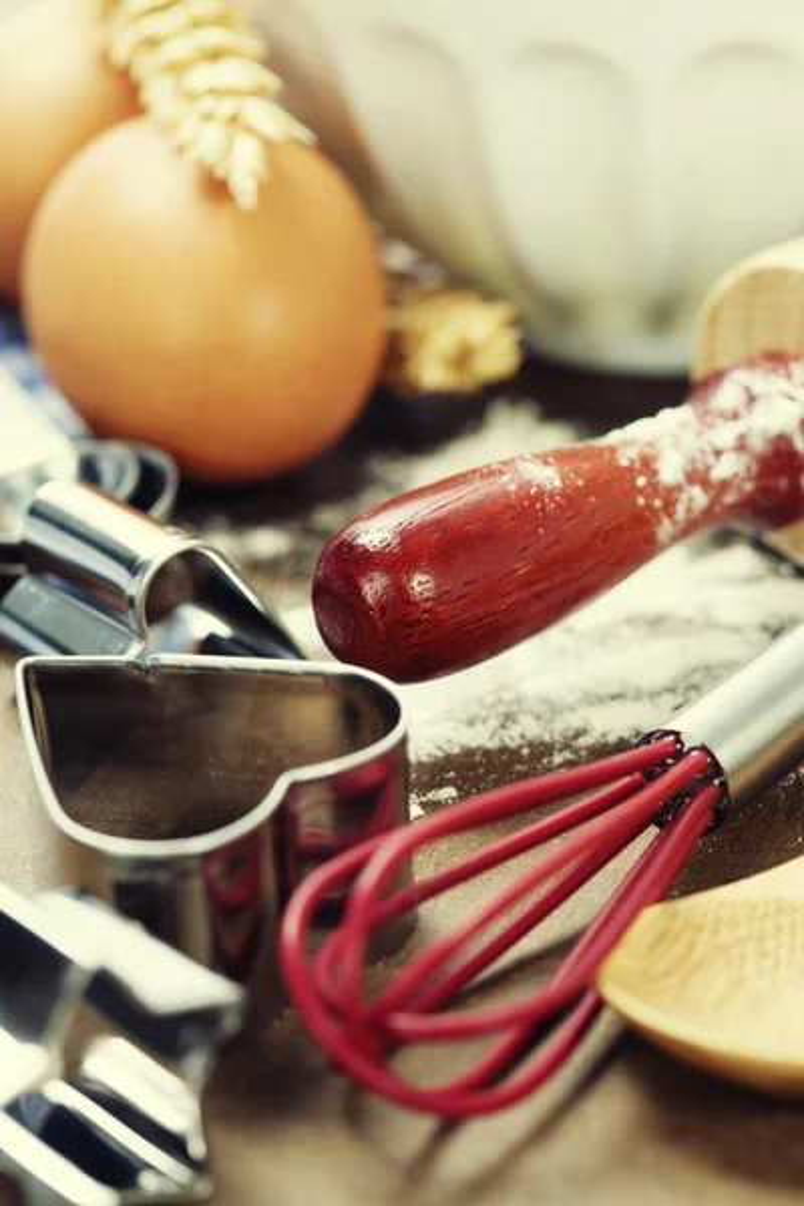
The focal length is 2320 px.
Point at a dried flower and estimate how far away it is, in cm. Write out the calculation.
Location: (449, 340)
Endpoints: (390, 338), (521, 342)
Span in pixels = sqrt((521 - 390)^2 + (342 - 338)^2) = 131 px
Actual span: about 2.1 cm
Distance = focal length * actual span / span in pixels = 2320 * 2.1 / 131 = 37.2 cm
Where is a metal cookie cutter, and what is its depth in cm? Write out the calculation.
Location: (210, 788)
Endpoints: (33, 772), (407, 809)
Span in pixels = sqrt((407 - 33)^2 + (809 - 772)^2) = 376 px
Actual span: about 4.2 cm
Distance = focal length * actual span / span in pixels = 2320 * 4.2 / 376 = 25.9 cm
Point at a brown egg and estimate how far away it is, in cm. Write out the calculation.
Location: (206, 304)
Endpoints: (37, 220), (370, 384)
Span in pixels = sqrt((370 - 37)^2 + (384 - 220)^2) = 371 px
Actual span: about 5.3 cm
Distance = focal length * actual span / span in pixels = 2320 * 5.3 / 371 = 33.1 cm
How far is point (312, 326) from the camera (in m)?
0.331
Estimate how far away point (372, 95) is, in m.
0.352
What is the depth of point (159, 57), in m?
0.343
